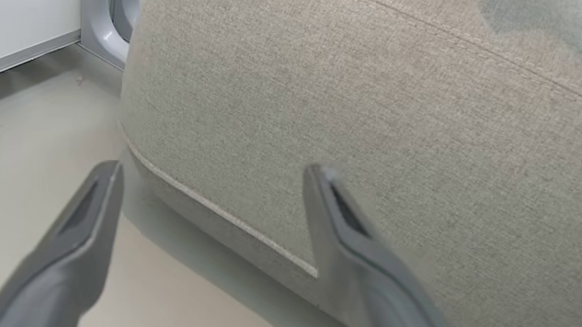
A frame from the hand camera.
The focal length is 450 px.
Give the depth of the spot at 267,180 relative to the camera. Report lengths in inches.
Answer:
Approximately 14.4 in
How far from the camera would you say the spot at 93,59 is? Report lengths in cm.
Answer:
Approximately 69.5 cm
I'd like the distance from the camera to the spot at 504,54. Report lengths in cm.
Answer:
Approximately 30.0 cm
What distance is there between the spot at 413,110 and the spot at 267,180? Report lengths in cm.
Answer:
Approximately 12.3 cm
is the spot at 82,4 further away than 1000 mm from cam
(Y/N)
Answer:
N
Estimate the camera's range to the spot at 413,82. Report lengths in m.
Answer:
Approximately 0.304 m
